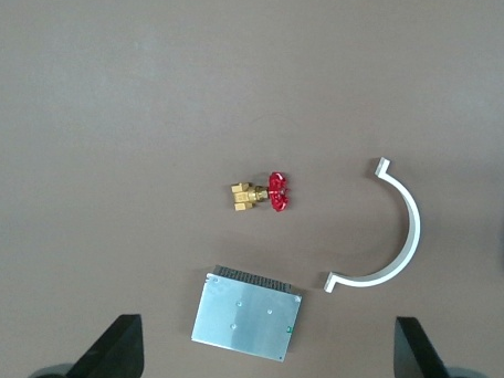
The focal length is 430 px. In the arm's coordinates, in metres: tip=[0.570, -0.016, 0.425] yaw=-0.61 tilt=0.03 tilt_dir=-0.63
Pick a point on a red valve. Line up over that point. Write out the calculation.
Red valve: pixel (277, 184)
Going straight down, the gripper lands at: (278, 200)
Offset right in the image ≈ 0.000 m
Offset up in the image ≈ 0.021 m
Image right, in the arm's axes = (cos(yaw), sin(yaw)) = (cos(-0.61), sin(-0.61)) = (0.820, -0.573)
Image up, in the arm's axes = (-sin(yaw), cos(yaw)) = (0.573, 0.820)
Move = offset right * image right + offset up * image up = 0.000 * (0.820, -0.573) + 0.021 * (0.573, 0.820) = (0.012, 0.017) m
New position = tip + move = (0.570, -0.016) + (0.012, 0.017) = (0.582, 0.001) m
Length of the move = sqrt(0.012^2 + 0.017^2) = 0.021 m
Lined up already (within 0.02 m)? 0.021 >= 0.02, so no
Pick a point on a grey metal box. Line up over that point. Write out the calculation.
Grey metal box: pixel (249, 311)
Going straight down, the gripper lands at: (278, 200)
Offset right in the image ≈ -0.042 m
Offset up in the image ≈ -0.150 m
Image right, in the arm's axes = (cos(yaw), sin(yaw)) = (cos(-0.61), sin(-0.61)) = (0.820, -0.573)
Image up, in the arm's axes = (-sin(yaw), cos(yaw)) = (0.573, 0.820)
Move = offset right * image right + offset up * image up = -0.042 * (0.820, -0.573) + (-0.150) * (0.573, 0.820) = (-0.120, -0.099) m
New position = tip + move = (0.570, -0.016) + (-0.120, -0.099) = (0.450, -0.115) m
Length of the move = sqrt((-0.120)^2 + (-0.099)^2) = 0.156 m
Lined up already (within 0.02 m)? 0.156 >= 0.02, so no
